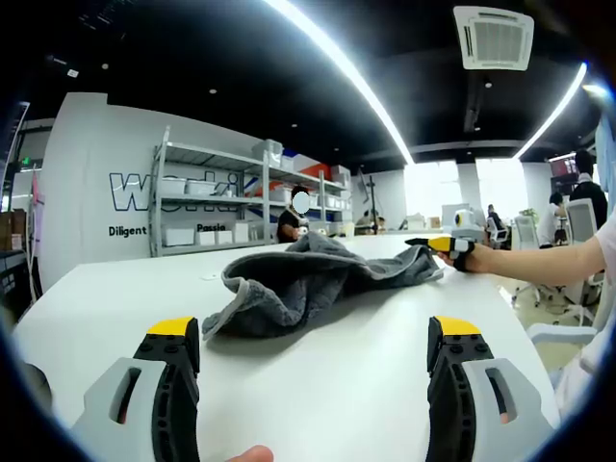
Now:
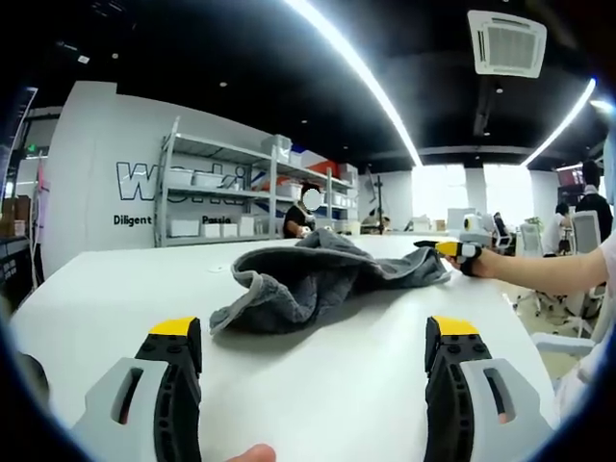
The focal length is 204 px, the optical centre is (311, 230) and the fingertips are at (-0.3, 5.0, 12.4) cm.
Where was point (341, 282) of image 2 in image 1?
[330, 284]
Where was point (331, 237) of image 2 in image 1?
[320, 240]
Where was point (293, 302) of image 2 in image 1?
[281, 306]
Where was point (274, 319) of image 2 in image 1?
[264, 323]
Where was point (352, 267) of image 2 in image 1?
[341, 269]
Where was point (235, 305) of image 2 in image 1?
[225, 311]
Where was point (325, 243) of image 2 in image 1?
[314, 246]
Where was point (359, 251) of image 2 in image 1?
[347, 253]
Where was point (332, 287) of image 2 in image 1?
[320, 290]
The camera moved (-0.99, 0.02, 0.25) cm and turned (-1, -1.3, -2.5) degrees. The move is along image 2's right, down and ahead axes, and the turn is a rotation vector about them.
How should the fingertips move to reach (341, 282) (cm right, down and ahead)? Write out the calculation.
Same point in image 1: (330, 284)
Lens distortion: small
Without the rotation = (330, 284) rotated by (1, 1.3, 2.5) degrees = (332, 281)
Shift in x = 332 - 341 = -9 px, too small to triangulate
Estimated depth ~ 23.4 cm
Right of the camera = (x - centre x) * depth / focal length = (341 - 311) * 23.4 / 204 = 3.4 cm
Down from the camera = (y - centre y) * depth / focal length = (282 - 230) * 23.4 / 204 = 6.0 cm
From the fingertips = (right, down, depth) - fingertips = (3.4, 6.0, 23.4) - (-0.3, 5.0, 12.4) = (3.7, 1.0, 11.0) cm
Between the fingers? no
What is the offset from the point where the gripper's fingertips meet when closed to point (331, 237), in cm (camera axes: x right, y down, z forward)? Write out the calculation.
Same point in image 1: (320, 240)
Lens distortion: small
Without the rotation = (320, 240) rotated by (1, 1.3, 2.5) degrees = (324, 237)
Shift in x = 324 - 331 = -7 px, too small to triangulate
Estimated depth ~ 29.3 cm
Right of the camera = (x - centre x) * depth / focal length = (331 - 311) * 29.3 / 204 = 2.9 cm
Down from the camera = (y - centre y) * depth / focal length = (237 - 230) * 29.3 / 204 = 1.0 cm
From the fingertips = (right, down, depth) - fingertips = (2.9, 1.0, 29.3) - (-0.3, 5.0, 12.4) = (3.2, -4.0, 16.9) cm
Between the fingers? no
